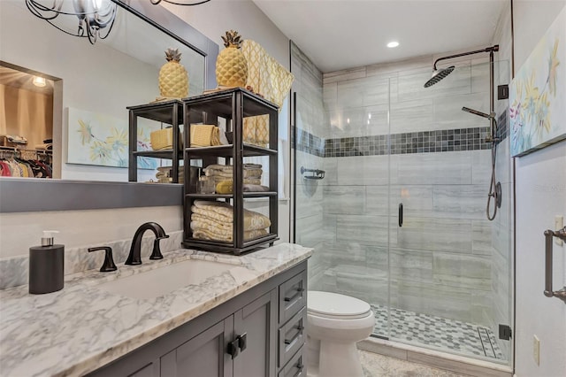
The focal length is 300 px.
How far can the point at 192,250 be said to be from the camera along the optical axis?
1.43 metres

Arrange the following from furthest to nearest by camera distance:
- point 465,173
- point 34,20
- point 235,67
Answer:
point 465,173
point 235,67
point 34,20

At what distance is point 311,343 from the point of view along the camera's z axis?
211 centimetres

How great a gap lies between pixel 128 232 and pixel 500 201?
8.51 feet

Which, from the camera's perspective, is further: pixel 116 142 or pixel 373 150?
pixel 373 150

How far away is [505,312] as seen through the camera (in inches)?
86.4

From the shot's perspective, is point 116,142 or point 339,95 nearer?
point 116,142

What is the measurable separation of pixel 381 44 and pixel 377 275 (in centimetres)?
215

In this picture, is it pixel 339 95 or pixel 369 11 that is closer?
pixel 369 11

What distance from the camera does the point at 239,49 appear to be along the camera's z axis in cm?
152

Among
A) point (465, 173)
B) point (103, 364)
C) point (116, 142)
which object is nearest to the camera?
point (103, 364)

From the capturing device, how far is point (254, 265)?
1214 mm

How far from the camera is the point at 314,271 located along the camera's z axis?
2.90 metres

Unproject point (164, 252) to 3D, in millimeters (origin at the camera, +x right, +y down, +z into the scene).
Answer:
(-540, 293, 1384)

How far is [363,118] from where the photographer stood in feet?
9.72

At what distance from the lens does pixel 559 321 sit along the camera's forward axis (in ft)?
4.07

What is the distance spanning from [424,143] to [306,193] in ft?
3.94

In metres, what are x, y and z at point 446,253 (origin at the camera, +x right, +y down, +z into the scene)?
(1.51, 0.60, 2.80)

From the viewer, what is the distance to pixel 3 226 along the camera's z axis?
0.88 meters

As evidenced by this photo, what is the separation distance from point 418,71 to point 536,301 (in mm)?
2238

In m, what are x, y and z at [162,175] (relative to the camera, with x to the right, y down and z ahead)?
(-0.57, -0.06, 1.43)

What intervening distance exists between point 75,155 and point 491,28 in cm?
307

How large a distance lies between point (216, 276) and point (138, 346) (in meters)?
0.44
